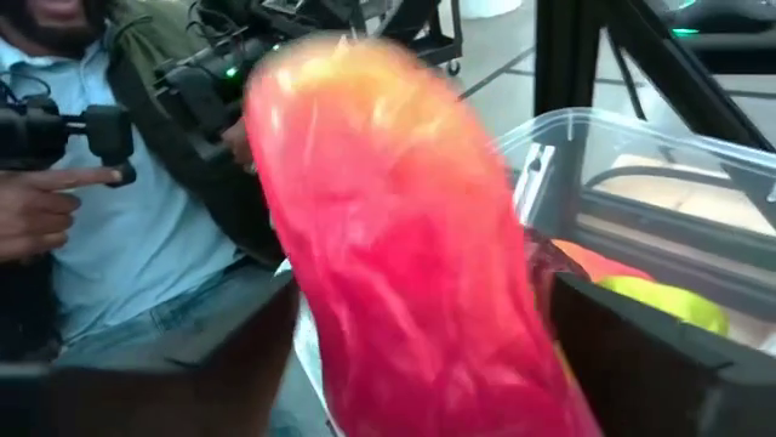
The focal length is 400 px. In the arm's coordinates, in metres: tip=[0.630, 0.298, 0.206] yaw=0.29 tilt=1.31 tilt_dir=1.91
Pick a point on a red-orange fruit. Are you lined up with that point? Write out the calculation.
Red-orange fruit: pixel (400, 231)
Spot straight below the gripper: (426, 287)
Offset right in the picture ≈ -0.003 m
Offset up in the picture ≈ -0.005 m (measured parallel to the ground, though from here the point appears above the landing spot)
Picture right, in the arm's axes = (cos(yaw), sin(yaw)) = (cos(0.29), sin(0.29)) = (0.958, 0.286)
Picture up, in the arm's axes = (-sin(yaw), cos(yaw)) = (-0.286, 0.958)
Move = offset right · picture right + offset up · picture up = -0.003 · (0.958, 0.286) + (-0.005) · (-0.286, 0.958) = (-0.001, -0.006) m
New position = tip + move = (0.630, 0.298) + (-0.001, -0.006) = (0.629, 0.292) m
Distance to move = √((-0.001)² + (-0.006)²) = 0.006 m
Lined up (within 0.02 m)? 0.006 < 0.02, so yes
